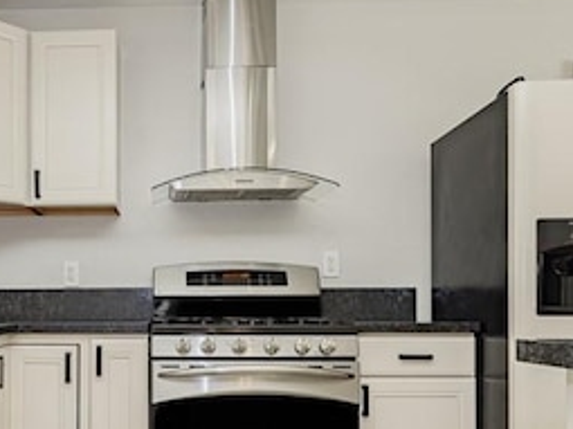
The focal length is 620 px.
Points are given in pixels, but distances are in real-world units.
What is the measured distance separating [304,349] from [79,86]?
1469 mm

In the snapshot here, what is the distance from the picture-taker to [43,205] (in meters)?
2.60

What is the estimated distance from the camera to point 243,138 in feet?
9.21

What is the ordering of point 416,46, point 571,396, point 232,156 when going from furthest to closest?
point 416,46 → point 232,156 → point 571,396

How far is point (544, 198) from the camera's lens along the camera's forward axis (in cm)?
237

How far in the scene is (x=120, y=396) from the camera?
2251 mm

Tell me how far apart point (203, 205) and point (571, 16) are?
1.89 m

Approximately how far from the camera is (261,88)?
9.42ft

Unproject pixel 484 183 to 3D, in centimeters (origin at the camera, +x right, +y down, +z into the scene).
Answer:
(68, -9, 259)

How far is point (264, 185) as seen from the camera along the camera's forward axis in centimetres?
279

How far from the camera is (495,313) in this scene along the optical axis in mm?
2447

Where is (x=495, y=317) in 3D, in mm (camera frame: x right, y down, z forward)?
(710, 389, 2443)

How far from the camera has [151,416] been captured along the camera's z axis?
2185 millimetres

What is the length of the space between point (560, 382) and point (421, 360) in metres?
0.45

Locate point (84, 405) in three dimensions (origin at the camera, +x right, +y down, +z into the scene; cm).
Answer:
(-77, 73, 221)

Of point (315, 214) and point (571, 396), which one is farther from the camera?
point (315, 214)

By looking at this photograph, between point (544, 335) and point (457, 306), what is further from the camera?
point (457, 306)

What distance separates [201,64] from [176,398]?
1607 mm

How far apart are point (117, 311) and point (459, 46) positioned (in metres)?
2.03

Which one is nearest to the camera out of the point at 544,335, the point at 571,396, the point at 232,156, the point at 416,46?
the point at 571,396

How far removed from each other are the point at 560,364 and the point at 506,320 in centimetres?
147

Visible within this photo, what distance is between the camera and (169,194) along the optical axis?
9.48 ft
